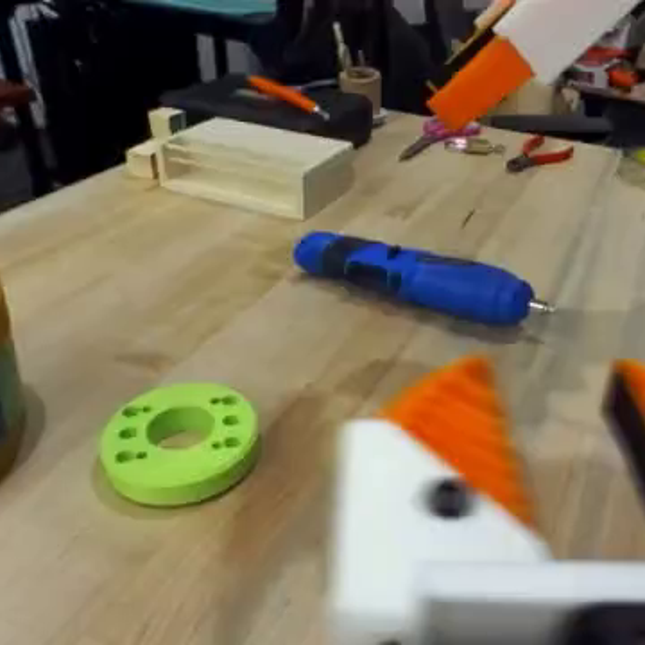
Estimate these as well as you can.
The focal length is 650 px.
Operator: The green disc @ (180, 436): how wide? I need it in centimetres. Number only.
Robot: 8.3
